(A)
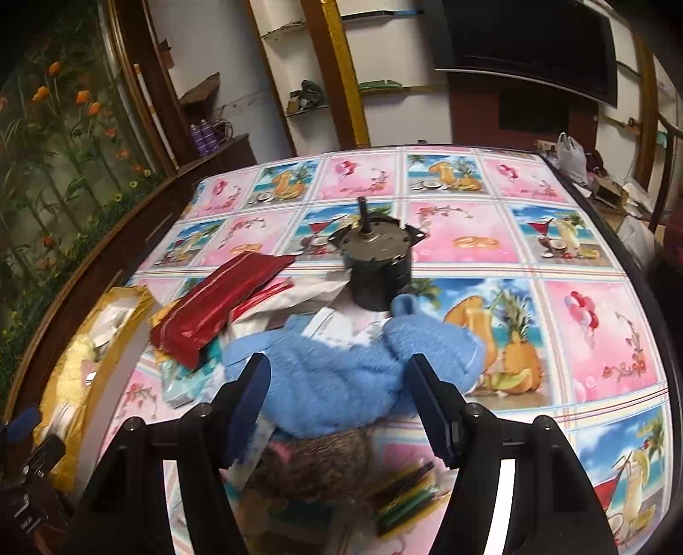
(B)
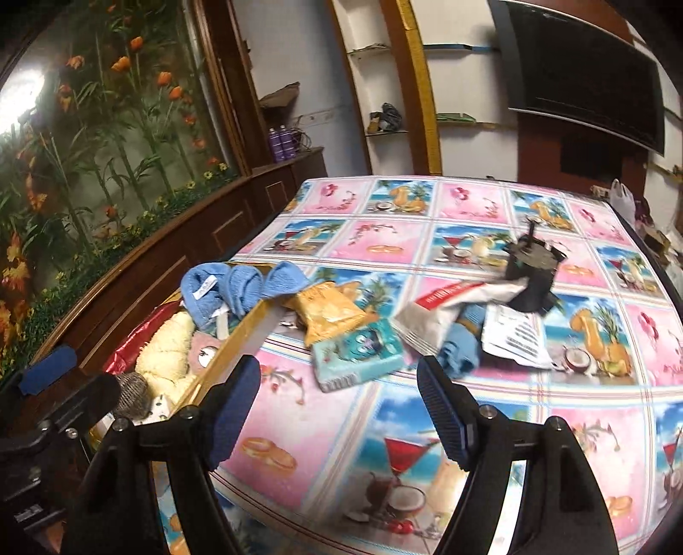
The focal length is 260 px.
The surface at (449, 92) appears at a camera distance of 104.7 centimetres.
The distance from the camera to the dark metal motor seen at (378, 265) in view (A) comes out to 18.3 centimetres.
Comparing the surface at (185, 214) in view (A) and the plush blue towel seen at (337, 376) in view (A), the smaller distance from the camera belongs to the plush blue towel seen at (337, 376) in view (A).
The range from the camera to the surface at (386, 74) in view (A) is 103.0 centimetres.
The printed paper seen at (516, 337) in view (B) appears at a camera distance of 17.5 centimetres.
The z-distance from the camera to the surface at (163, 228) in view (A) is 108.0 centimetres.
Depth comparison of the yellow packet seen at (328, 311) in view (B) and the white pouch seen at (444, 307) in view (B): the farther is the yellow packet.
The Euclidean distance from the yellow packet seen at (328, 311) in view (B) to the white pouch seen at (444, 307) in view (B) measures 11.0 centimetres.
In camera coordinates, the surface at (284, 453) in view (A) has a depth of 14.8 centimetres.
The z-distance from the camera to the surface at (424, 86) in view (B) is 103.1 centimetres.
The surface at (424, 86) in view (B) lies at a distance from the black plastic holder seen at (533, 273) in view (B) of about 138.0 centimetres.
